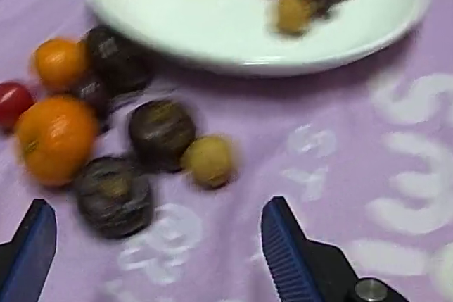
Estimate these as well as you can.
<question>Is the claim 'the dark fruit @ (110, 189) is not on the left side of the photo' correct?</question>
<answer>no</answer>
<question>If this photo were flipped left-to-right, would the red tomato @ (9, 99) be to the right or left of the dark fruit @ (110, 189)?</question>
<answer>right</answer>
